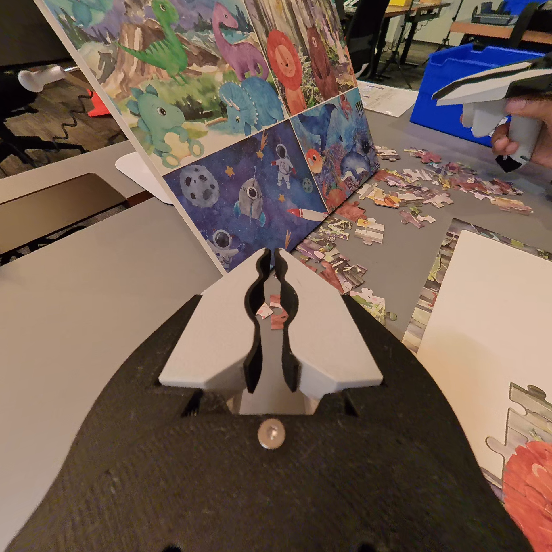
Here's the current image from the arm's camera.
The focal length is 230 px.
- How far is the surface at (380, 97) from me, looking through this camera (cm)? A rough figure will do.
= 58
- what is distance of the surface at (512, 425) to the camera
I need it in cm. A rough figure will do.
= 16
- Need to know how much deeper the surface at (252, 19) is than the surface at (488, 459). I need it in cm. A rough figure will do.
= 6
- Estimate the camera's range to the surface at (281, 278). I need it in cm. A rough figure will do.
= 13
